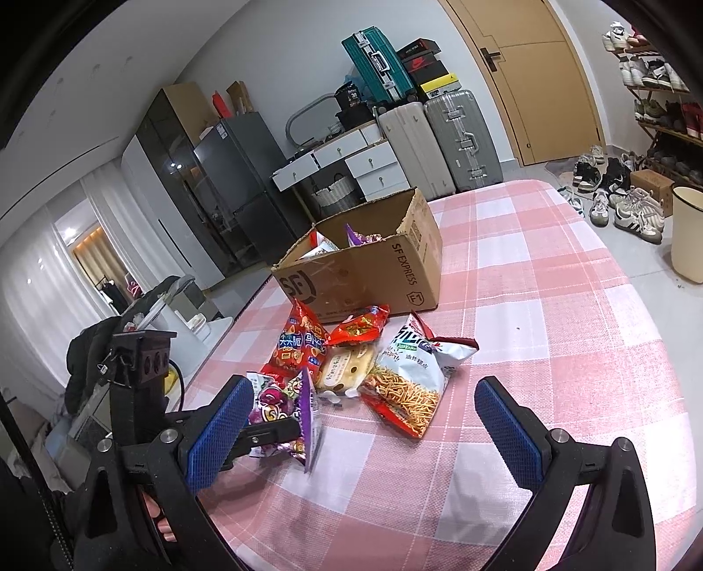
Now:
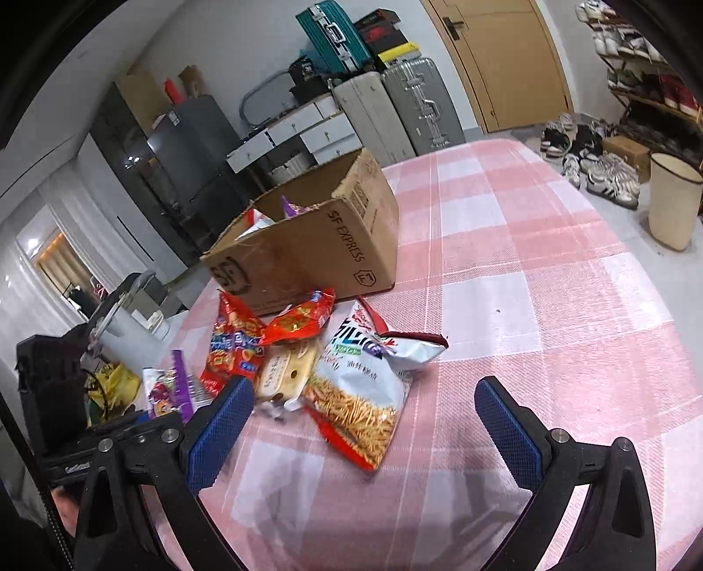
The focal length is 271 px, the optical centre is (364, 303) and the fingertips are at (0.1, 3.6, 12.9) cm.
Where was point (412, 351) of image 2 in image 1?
[453, 350]
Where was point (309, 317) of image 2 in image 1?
[371, 325]
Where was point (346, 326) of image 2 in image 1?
[404, 330]
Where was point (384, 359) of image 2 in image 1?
[433, 355]
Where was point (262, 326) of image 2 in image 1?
[324, 331]
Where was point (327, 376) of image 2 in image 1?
[388, 366]
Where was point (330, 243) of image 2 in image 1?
[390, 268]
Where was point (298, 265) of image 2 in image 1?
[361, 284]
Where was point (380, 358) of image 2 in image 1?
[430, 353]
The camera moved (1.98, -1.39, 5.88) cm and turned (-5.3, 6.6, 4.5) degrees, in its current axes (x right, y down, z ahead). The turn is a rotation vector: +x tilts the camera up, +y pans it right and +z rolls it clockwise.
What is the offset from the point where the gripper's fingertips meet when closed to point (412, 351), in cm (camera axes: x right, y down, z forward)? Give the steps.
Same point in image 1: (453, 350)
Lens distortion: small
Without the rotation = (453, 350) rotated by (5.3, -6.6, -4.5) degrees = (421, 318)
Shift in y = 318 - 351 = -33 px
Pixels from centre = 318 - 303 = 15 px
Depth = (focal length * move down - pixels from centre * move ahead) / shift = (271 * (-1.39) - 15 * 5.88) / (-33) = (-376.69 - 88.2) / (-33) = -464.89 / (-33) = 14.1 cm
Right of the camera = (x - centre x) * depth / focal length = (412 - 364) * 14.1 / 271 = 2.5 cm
Down from the camera = (y - centre y) * depth / focal length = (351 - 303) * 14.1 / 271 = 2.5 cm
Offset = (right, down, depth) - fingertips = (2.5, 2.5, 14.1) - (0.1, 3.6, 12.9) = (2.4, -1.1, 1.2) cm
Would closing now pinch that exact spot? maybe
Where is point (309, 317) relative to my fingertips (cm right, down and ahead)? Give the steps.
Same point in image 1: (371, 325)
Lens distortion: small
Without the rotation = (371, 325) rotated by (5.3, -6.6, -4.5) degrees = (340, 301)
Shift in x = 340 - 309 = 31 px
Pixels from centre = 340 - 364 = -24 px
Depth = (focal length * move right - pixels from centre * move ahead) / shift = (271 * 1.98 - (-24) * 5.88) / 31 = (536.58 - (-141.12)) / 31 = 677.7 / 31 = 21.9 cm
Right of the camera = (x - centre x) * depth / focal length = (309 - 364) * 21.9 / 271 = -4.4 cm
Down from the camera = (y - centre y) * depth / focal length = (317 - 303) * 21.9 / 271 = 1.1 cm
Offset = (right, down, depth) - fingertips = (-4.4, 1.1, 21.9) - (0.1, 3.6, 12.9) = (-4.5, -2.5, 9.0) cm
Would closing now pinch that exact spot? no
